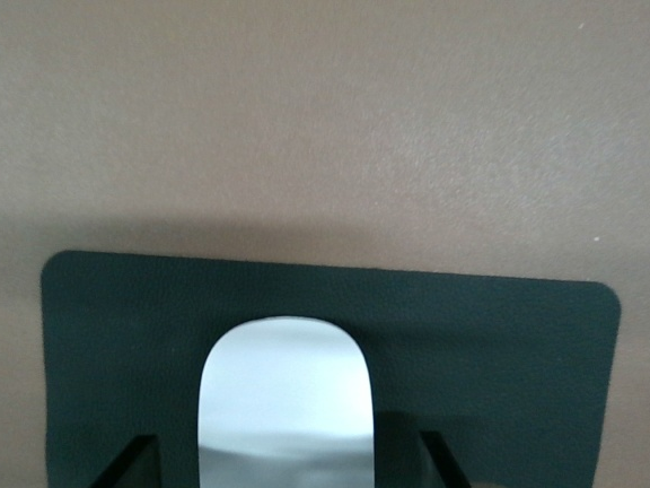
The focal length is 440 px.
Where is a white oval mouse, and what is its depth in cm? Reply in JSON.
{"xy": [286, 417], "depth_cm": 14.8}
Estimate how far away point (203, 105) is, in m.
0.145
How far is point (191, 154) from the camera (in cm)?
14.7
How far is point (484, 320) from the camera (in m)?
0.155
